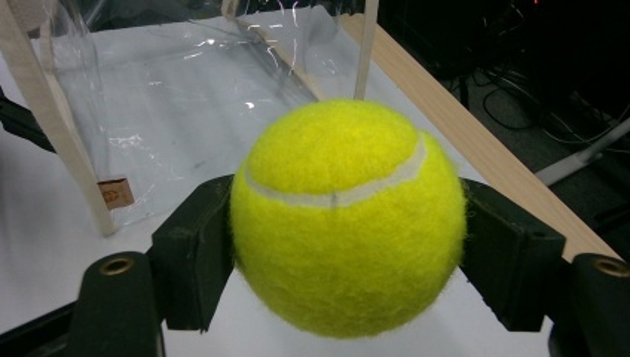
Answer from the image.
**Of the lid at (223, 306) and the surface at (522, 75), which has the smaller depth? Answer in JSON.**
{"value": null}

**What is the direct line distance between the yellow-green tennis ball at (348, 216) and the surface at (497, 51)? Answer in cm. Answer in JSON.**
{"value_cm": 194.8}

